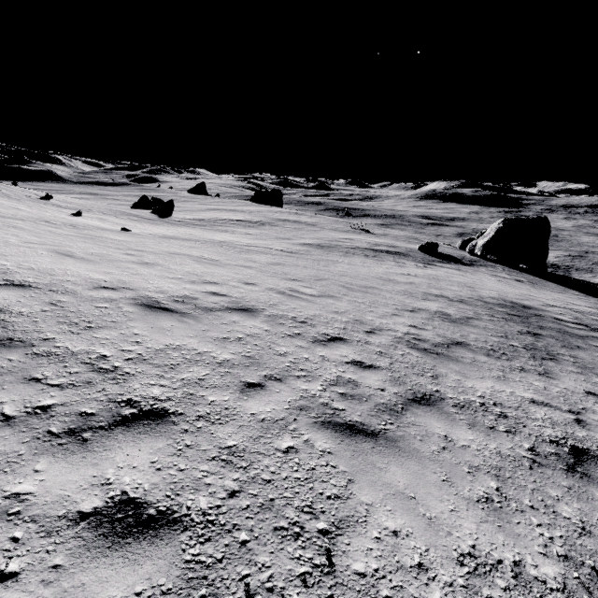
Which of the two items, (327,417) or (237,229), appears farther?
(237,229)

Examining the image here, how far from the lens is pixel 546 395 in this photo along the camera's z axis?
620 centimetres

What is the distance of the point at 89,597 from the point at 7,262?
690cm

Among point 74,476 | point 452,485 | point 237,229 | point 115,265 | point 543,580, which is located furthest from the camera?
point 237,229

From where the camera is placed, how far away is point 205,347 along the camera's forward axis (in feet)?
15.5

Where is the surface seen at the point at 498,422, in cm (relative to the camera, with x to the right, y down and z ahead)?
(314, 195, 471)

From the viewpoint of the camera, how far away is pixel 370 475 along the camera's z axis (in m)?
3.06

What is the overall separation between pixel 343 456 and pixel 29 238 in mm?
10418

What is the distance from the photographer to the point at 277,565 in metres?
2.06

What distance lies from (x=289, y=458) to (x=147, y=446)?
1.33 m

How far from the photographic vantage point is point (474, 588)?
2.28 meters

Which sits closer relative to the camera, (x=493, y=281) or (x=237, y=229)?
(x=493, y=281)

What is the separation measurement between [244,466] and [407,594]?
153 centimetres

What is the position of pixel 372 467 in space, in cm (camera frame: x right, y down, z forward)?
(78, 178, 316)

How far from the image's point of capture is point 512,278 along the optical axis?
2664 cm

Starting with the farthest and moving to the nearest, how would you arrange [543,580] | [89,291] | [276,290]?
1. [276,290]
2. [89,291]
3. [543,580]

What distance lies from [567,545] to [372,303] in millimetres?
8249

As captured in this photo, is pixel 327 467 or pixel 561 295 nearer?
pixel 327 467

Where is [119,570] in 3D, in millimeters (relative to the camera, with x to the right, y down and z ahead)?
(-1095, 1653, 1820)

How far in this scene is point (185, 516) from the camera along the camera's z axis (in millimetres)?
2217

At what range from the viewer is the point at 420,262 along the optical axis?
26.7 meters

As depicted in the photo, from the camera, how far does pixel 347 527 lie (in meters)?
2.46

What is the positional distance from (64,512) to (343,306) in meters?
8.12
